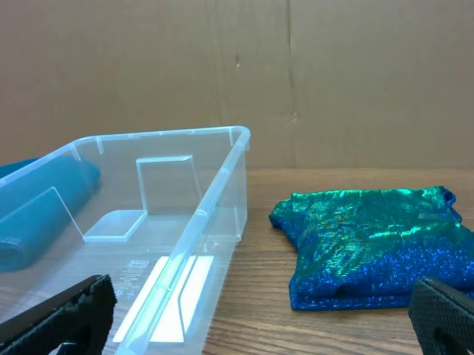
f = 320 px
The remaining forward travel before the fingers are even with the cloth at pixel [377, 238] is 20.3 cm.
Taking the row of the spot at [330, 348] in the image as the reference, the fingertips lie above it.
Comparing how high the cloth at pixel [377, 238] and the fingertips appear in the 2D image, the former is higher.
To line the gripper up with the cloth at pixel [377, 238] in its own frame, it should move 11.9 cm right and 12.5 cm down.
